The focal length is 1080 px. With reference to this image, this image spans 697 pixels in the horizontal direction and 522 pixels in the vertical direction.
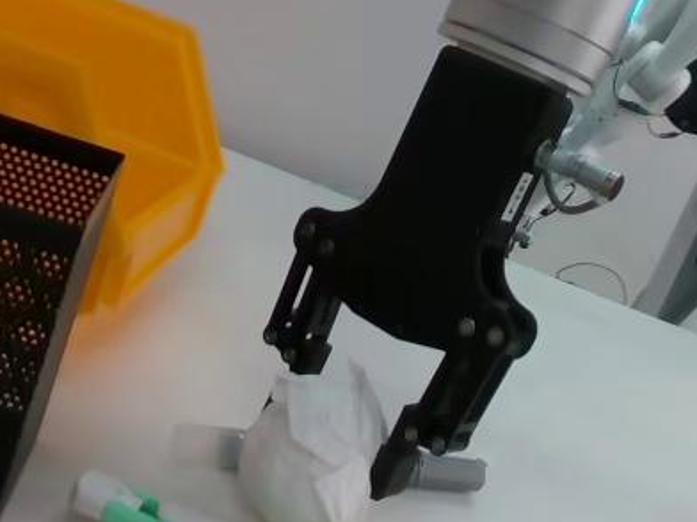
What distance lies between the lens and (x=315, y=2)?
76.7cm

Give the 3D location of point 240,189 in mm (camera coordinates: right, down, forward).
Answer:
(-70, -47, 699)

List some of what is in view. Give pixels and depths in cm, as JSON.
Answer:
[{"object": "table", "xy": [612, 496], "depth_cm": 48.6}]

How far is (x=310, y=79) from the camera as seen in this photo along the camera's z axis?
784mm

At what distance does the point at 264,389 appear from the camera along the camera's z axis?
46.4cm

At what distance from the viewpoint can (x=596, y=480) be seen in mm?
496

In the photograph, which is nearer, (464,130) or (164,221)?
(464,130)

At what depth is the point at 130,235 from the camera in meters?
0.413

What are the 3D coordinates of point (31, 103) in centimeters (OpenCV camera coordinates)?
(-11.4, -5.7, 38.8)

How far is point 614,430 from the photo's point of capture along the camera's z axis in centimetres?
55.2

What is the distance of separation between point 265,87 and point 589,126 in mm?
1179

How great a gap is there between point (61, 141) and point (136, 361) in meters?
0.138

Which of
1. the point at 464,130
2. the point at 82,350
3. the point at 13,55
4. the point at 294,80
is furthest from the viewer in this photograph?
the point at 294,80

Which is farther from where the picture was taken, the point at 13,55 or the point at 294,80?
the point at 294,80

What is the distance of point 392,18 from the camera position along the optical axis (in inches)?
30.03

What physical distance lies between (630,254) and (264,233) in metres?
1.741

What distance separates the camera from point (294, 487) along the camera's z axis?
36.7 centimetres

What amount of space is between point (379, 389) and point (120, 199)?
0.151 metres
